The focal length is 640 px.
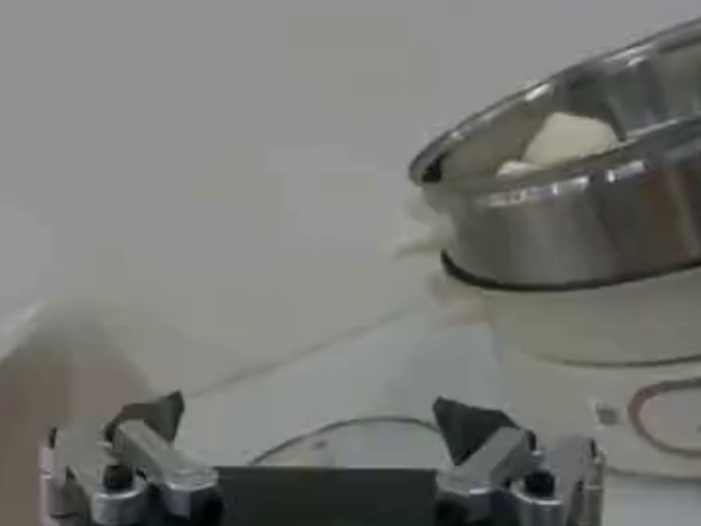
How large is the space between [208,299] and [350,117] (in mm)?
288

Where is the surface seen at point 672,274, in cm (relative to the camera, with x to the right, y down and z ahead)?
(15.8, 0.6, 33.5)

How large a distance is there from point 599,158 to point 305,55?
1.506 ft

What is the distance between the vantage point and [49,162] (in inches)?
29.31

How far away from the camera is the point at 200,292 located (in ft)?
2.63

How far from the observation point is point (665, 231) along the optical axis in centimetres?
33.0

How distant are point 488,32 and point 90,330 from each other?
23.86 inches

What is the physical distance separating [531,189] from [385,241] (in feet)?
1.43

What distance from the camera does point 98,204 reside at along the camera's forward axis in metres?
0.76

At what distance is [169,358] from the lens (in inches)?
32.62

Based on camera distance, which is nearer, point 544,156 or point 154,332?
point 544,156

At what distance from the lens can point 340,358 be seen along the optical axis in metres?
0.77

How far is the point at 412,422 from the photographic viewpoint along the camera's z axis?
1.944 ft

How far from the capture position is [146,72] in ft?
2.35

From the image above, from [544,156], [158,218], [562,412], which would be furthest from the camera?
[158,218]

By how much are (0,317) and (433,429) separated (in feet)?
1.85

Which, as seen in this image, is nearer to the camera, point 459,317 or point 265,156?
point 459,317

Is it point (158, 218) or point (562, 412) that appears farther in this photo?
point (158, 218)

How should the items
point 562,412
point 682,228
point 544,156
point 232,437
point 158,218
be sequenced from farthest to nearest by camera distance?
point 158,218
point 232,437
point 544,156
point 562,412
point 682,228

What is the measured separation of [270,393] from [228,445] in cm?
9.1

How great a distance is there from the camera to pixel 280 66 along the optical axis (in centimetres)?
71.6

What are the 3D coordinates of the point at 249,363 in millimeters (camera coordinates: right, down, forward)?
(-134, 132, 833)

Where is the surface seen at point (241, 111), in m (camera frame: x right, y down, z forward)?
(-0.127, -0.176, 0.731)
